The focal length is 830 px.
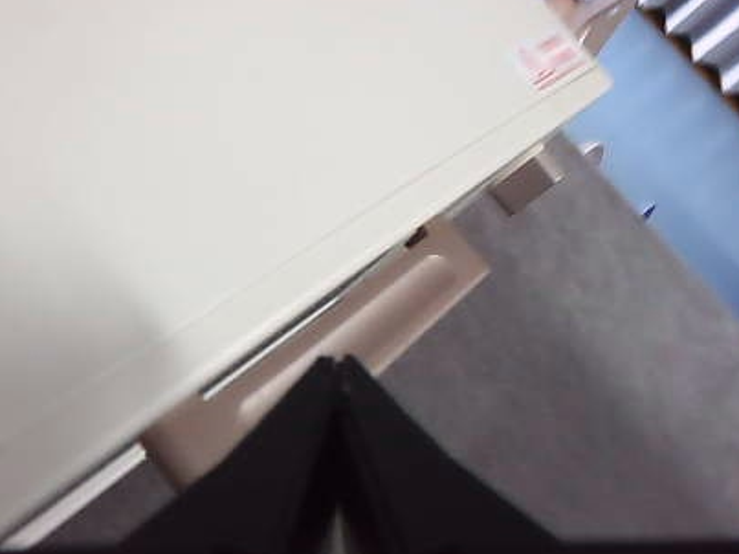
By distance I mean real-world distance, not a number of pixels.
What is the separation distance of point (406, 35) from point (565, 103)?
3.10 inches

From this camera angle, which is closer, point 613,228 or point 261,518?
point 261,518

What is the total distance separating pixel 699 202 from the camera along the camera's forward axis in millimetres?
2588

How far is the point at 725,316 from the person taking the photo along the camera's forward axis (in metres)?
0.735

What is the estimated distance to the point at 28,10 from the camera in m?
0.211

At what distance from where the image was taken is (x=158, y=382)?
0.182m

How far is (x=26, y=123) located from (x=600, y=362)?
49.1 centimetres

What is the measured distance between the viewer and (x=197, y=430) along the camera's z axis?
0.194 m

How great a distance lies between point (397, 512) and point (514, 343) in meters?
0.490

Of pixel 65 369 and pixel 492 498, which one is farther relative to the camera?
pixel 65 369

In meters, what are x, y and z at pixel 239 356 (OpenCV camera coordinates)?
(-0.031, 0.019, 0.199)

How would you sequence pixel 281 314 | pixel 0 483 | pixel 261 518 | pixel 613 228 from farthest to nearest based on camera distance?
pixel 613 228, pixel 281 314, pixel 0 483, pixel 261 518

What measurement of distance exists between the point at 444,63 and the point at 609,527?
344 mm

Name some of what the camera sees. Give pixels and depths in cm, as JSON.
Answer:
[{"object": "handle", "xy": [358, 334], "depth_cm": 23.5}]

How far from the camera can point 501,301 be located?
0.580 meters

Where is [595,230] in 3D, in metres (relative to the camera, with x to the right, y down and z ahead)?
(0.185, -0.039, 0.691)

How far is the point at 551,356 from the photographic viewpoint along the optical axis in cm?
58.0

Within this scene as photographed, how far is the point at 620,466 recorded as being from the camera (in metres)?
0.564
